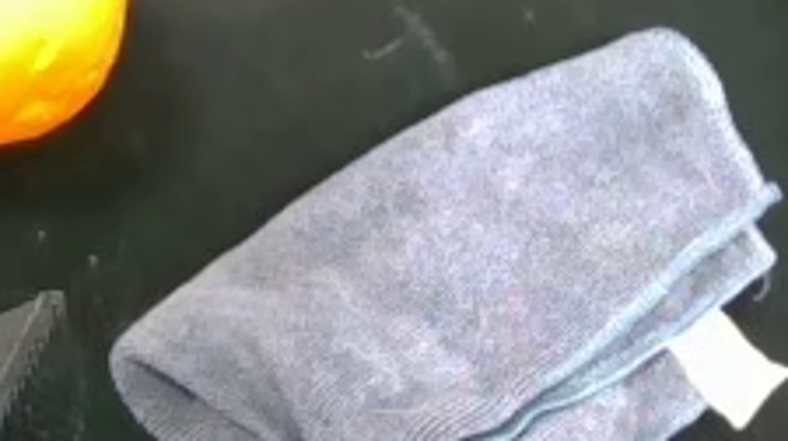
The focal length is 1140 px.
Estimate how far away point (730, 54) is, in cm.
37.4
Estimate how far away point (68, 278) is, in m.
0.268
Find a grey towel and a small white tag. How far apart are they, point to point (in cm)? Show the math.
Grey towel: pixel (408, 379), depth: about 25.6 cm
Small white tag: pixel (733, 376), depth: about 30.4 cm
Gap in the image plane: about 8.8 cm
Depth gap = 30.4 - 25.6 = 4.8 cm
Distance = sqrt(gap in the image plane^2 + depth gap^2) = sqrt(8.8^2 + 4.8^2) = 10.0 cm
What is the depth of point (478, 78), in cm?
33.1
